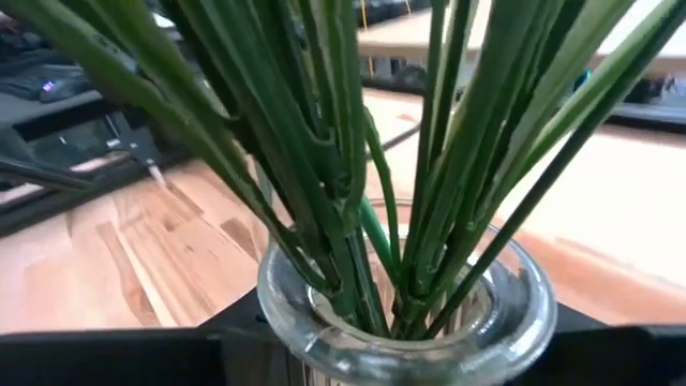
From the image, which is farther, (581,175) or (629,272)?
(581,175)

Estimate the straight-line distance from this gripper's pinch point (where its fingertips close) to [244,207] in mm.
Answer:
316

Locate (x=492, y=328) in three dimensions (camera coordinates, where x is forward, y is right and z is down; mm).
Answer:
(66, 27, 26)

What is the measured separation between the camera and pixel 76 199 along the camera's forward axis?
0.468 m

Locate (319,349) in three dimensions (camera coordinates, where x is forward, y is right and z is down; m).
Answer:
(0.062, -0.005, 0.028)

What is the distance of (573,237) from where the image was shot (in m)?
0.273

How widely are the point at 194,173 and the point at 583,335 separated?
1.704 feet

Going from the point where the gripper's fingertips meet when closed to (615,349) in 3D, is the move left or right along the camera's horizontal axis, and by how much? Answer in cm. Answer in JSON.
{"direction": "right", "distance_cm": 2.1}

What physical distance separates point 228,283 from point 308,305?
0.821 feet

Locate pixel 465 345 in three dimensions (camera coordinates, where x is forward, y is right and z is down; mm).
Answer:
(64, 21, 28)

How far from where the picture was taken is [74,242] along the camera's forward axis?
395 mm

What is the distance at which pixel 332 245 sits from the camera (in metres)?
0.065

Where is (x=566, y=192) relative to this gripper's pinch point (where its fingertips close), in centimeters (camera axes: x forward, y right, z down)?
(21.2, 19.2, -1.9)

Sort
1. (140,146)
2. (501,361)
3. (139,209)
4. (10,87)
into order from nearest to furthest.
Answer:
(501,361)
(139,209)
(140,146)
(10,87)

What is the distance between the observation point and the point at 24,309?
0.314m

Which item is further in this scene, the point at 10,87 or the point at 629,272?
the point at 10,87

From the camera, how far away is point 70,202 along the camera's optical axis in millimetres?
465

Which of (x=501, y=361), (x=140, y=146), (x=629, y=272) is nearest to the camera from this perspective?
(x=501, y=361)

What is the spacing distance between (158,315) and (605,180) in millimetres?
416

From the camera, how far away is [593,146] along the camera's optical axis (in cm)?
38.0

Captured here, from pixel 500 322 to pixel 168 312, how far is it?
0.287 metres

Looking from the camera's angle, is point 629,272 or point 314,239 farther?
point 629,272

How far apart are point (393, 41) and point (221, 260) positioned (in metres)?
0.255

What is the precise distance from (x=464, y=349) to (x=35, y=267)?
47.0 centimetres

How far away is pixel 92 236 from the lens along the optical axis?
39.9 centimetres

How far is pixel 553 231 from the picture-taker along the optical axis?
0.932ft

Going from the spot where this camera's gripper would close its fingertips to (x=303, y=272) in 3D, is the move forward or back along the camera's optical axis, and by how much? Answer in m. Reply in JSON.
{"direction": "back", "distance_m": 0.038}
